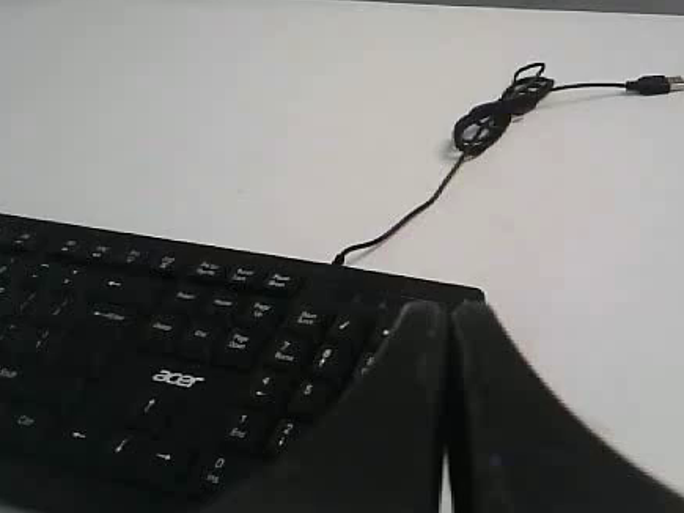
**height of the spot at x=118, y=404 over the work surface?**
Its height is 0.019 m.

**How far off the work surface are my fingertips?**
The tips are 0.171 m up.

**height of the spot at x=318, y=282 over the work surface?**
Its height is 0.020 m.

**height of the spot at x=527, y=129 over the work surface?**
It's 0.000 m up.

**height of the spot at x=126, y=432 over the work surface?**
Its height is 0.020 m.

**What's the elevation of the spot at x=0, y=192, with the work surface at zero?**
It's 0.000 m up.

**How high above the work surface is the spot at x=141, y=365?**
It's 0.020 m up.

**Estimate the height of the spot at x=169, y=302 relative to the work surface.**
Its height is 0.022 m.

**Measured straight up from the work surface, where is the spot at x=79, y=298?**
It's 0.022 m up.

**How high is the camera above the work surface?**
The camera is at 0.269 m.

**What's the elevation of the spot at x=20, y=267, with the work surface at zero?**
It's 0.022 m up.

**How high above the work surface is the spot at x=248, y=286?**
Its height is 0.022 m.

